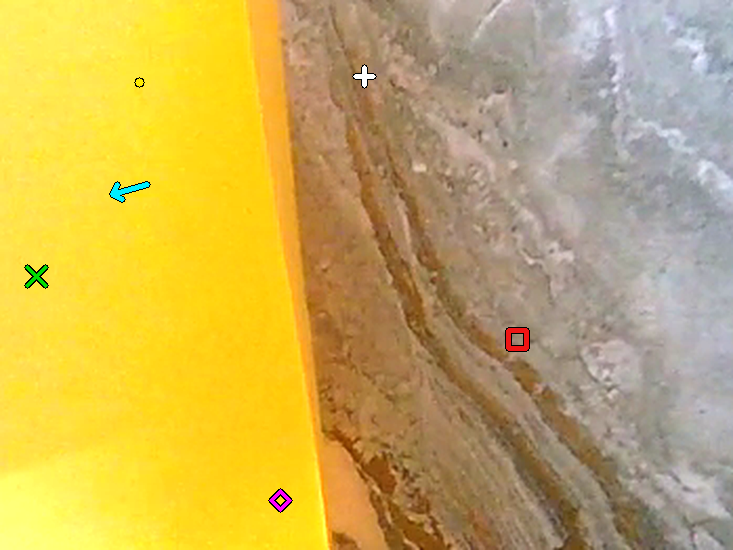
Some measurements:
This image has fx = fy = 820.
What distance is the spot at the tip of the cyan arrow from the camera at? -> About 0.090 metres.
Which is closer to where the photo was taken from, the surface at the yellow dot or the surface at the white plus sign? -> The surface at the yellow dot.
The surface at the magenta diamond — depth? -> About 0.103 metres.
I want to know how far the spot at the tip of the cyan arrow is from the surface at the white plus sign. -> About 0.038 metres.
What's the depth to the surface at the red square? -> About 0.098 metres.
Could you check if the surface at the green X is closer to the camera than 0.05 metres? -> No.
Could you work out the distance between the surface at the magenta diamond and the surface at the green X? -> About 0.041 metres.
